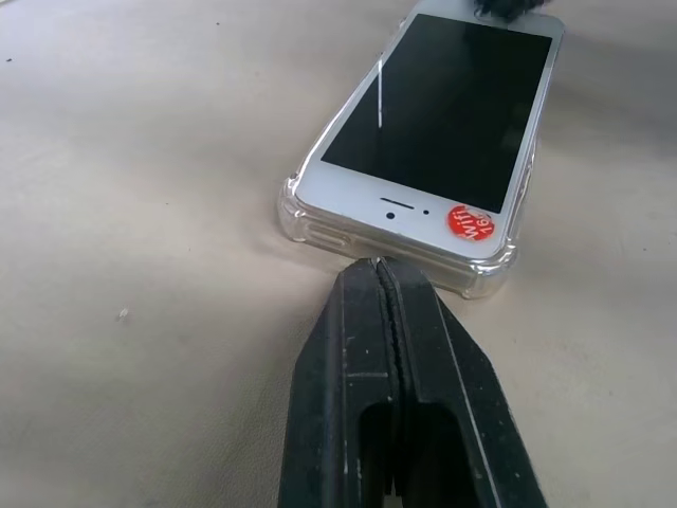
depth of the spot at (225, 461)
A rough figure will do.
about 3 in

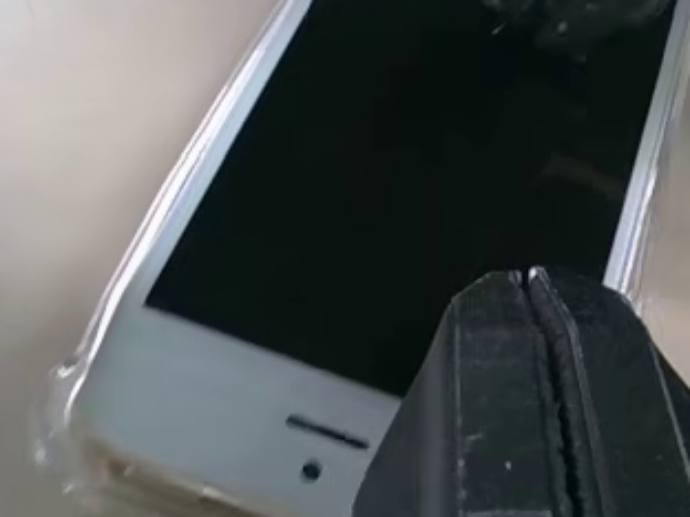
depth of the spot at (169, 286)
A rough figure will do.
about 4 in

